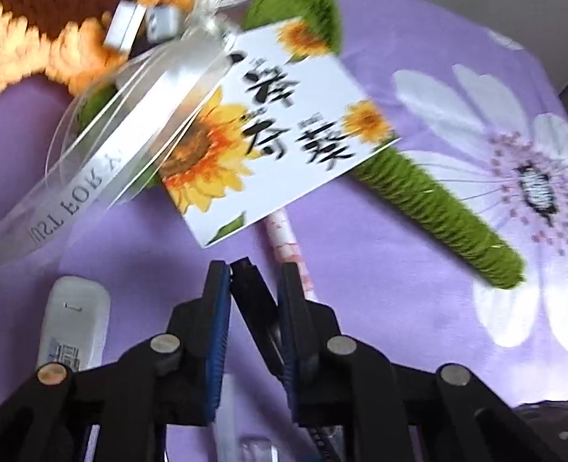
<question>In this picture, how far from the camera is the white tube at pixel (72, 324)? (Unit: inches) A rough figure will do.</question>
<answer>5</answer>
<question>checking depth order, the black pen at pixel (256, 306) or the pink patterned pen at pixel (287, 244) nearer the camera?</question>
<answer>black pen</answer>
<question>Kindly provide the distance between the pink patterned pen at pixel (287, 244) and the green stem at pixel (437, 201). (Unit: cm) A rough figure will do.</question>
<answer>8</answer>
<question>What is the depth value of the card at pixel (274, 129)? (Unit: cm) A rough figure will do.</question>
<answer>16</answer>
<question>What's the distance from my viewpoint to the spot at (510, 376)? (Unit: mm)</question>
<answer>173</answer>
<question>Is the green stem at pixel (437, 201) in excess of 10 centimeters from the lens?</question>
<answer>yep</answer>
